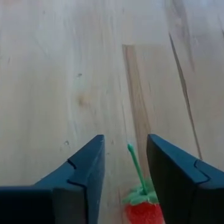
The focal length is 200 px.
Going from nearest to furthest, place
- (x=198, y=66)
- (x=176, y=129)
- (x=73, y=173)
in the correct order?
(x=73, y=173) < (x=176, y=129) < (x=198, y=66)

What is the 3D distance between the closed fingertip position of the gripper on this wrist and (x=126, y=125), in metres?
0.029

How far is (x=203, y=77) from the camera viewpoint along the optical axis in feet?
0.537

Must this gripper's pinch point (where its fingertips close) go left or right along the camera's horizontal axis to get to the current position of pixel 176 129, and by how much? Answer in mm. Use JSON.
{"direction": "right", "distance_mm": 36}

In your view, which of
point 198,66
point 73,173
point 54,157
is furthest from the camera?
point 198,66

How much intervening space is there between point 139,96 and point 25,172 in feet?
0.291

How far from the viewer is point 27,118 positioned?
0.126 m

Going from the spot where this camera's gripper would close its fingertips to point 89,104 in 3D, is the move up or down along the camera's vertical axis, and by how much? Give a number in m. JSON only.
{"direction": "up", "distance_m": 0.023}

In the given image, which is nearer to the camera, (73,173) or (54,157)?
(73,173)

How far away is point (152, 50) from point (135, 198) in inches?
4.37

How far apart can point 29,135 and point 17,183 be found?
1.10 inches

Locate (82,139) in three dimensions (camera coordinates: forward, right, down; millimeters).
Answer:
(128, -19, 17)

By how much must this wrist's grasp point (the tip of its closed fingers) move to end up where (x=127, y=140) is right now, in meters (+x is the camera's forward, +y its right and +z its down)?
(0.024, 0.000, 0.001)

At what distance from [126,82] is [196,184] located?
0.098m

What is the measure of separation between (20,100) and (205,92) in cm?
13.6

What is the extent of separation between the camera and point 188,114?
150 mm

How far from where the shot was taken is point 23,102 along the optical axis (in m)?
0.128

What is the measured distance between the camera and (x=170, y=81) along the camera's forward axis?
156 mm

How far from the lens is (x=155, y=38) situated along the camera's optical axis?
16.7 cm

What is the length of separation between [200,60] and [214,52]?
19 mm

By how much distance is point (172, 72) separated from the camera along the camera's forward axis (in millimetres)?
159

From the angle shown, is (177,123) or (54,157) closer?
(54,157)

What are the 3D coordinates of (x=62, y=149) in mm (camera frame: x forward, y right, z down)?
(124, -30, 23)

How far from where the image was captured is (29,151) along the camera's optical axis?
0.119 meters

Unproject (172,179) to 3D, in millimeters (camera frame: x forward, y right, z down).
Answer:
(78, 23, 26)

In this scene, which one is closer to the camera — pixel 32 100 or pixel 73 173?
pixel 73 173

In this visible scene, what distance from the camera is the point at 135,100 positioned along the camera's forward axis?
14.4cm
